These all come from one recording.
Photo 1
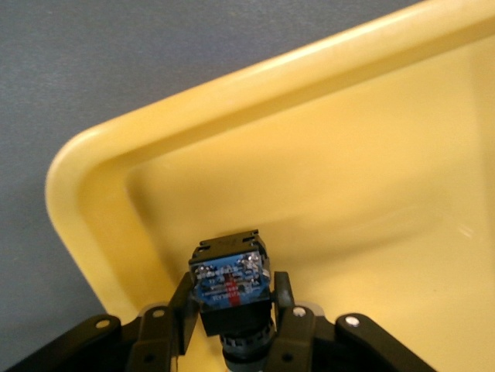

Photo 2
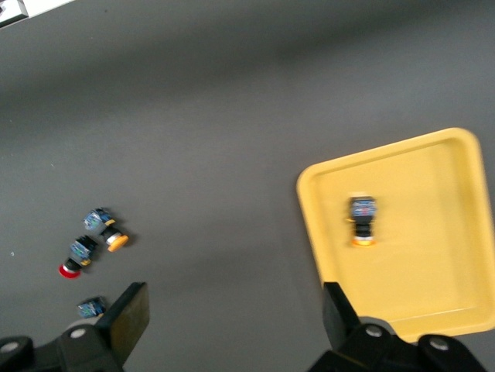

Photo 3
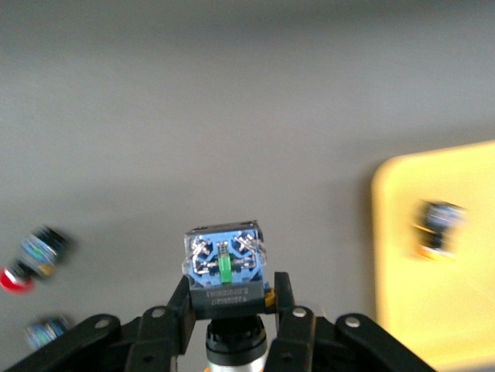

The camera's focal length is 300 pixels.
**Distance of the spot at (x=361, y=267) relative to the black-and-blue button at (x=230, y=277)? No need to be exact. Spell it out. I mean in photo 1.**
Eighty-nine millimetres.

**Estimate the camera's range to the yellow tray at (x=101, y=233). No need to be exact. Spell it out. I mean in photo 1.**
One hundred forty-two millimetres.

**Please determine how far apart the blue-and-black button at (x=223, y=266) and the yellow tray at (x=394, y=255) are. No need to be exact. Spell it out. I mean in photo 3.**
Three hundred sixty-four millimetres.

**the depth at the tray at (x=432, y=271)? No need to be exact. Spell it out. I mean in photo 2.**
Four hundred ninety-eight millimetres.

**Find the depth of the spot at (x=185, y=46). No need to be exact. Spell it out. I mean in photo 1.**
One hundred forty-three millimetres.

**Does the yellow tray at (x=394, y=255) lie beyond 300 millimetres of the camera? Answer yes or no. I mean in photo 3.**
Yes.

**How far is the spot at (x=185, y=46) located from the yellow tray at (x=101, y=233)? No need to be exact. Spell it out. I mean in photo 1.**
Ninety-eight millimetres.

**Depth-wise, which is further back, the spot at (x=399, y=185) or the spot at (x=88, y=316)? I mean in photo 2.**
The spot at (x=88, y=316).

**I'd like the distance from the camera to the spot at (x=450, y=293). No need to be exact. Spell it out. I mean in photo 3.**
Four hundred forty-four millimetres.

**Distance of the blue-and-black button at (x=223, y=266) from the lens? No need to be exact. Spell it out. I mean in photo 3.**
One hundred thirty-three millimetres.

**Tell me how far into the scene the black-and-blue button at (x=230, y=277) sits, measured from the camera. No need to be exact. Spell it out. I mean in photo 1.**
One hundred thirty-four millimetres.

